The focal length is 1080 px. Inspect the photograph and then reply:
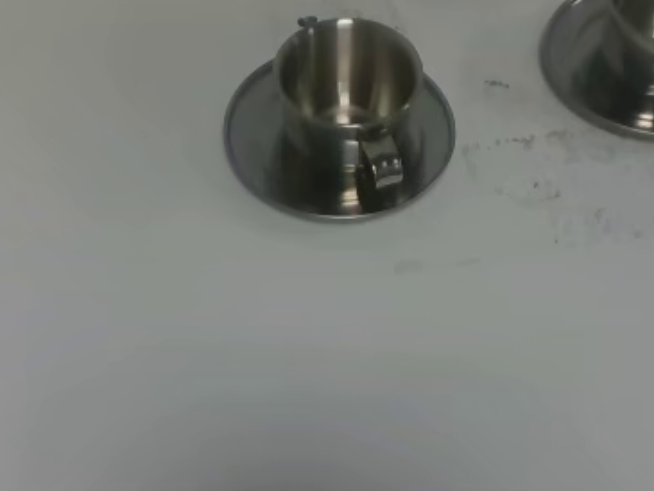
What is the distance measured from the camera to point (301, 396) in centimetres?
39.3

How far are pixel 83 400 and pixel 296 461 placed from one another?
0.081 metres

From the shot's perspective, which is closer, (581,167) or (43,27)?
(581,167)

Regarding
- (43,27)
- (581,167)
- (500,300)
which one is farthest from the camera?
(43,27)

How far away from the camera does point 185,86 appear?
0.483 m

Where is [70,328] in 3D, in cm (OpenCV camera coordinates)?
(-9.6, 3.1, 41.0)

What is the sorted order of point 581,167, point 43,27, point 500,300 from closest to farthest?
1. point 500,300
2. point 581,167
3. point 43,27

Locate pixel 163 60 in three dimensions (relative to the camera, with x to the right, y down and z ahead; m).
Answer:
(-0.073, -0.083, 0.492)

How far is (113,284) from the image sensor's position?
42.2cm

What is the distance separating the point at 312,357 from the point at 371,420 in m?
0.034

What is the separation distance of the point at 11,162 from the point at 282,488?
18.6 cm

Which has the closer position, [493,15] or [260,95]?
[260,95]

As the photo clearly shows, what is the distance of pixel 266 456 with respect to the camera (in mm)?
380

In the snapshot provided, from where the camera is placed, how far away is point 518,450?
1.249 ft

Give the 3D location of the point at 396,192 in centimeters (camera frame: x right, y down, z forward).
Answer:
(2.8, -2.1, 43.5)

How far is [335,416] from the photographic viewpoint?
388mm

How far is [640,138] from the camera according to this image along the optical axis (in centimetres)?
46.5

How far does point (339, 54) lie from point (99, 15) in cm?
12.6

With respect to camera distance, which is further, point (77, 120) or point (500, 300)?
point (77, 120)

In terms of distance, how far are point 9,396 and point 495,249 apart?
192 mm

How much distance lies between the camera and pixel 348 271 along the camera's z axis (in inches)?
16.76

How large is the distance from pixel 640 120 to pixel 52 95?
25.2 cm

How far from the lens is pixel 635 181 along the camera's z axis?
0.452 metres
